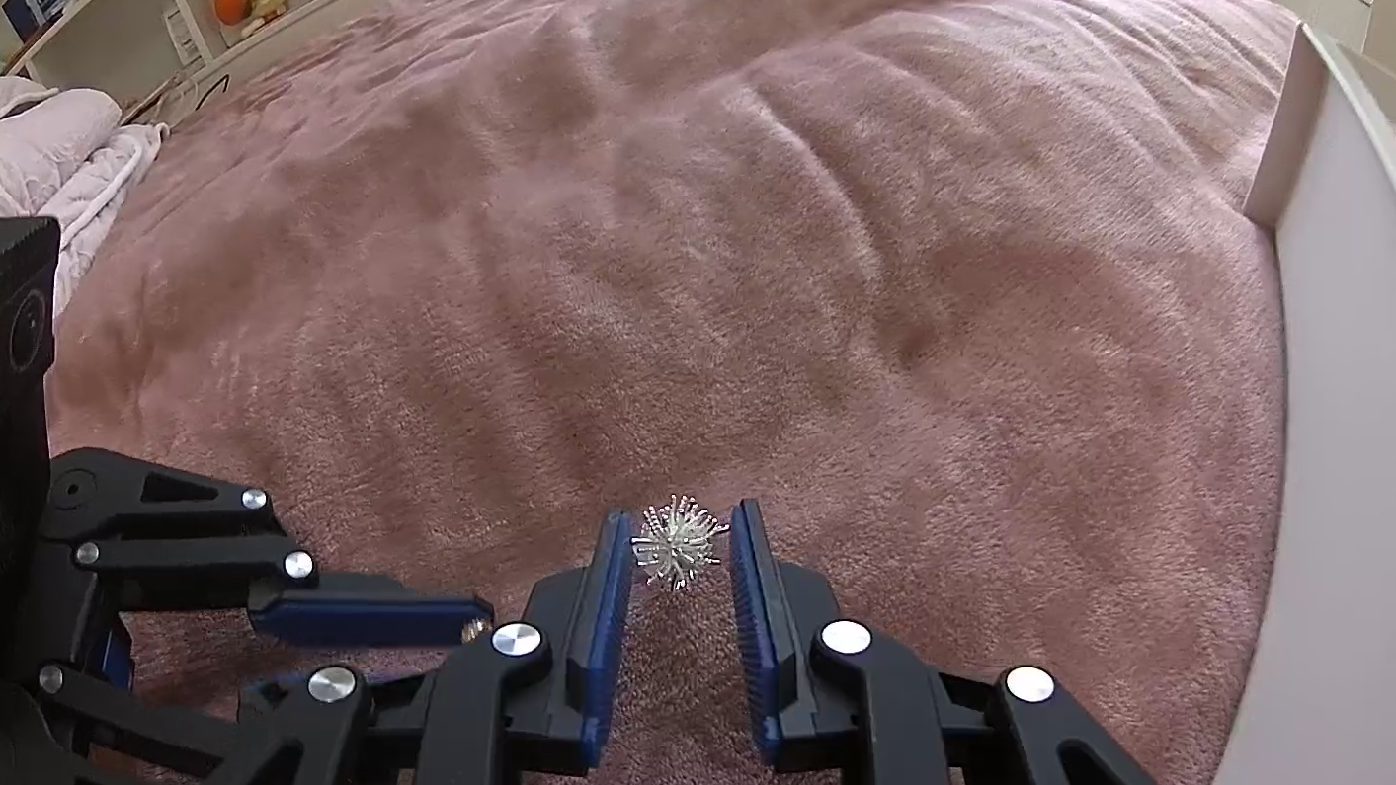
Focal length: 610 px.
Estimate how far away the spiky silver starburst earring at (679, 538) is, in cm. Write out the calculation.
True size ≈ 2.2 cm
Endpoints: (661, 582), (695, 500)
Apparent size = √((695 − 661)² + (582 − 500)²) = 89 px
Depth = focal length × true size ÷ apparent size = 610 × 2.2 ÷ 89 = 15.1 cm
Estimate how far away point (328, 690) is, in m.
0.06
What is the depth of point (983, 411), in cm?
14.7
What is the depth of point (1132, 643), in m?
0.10
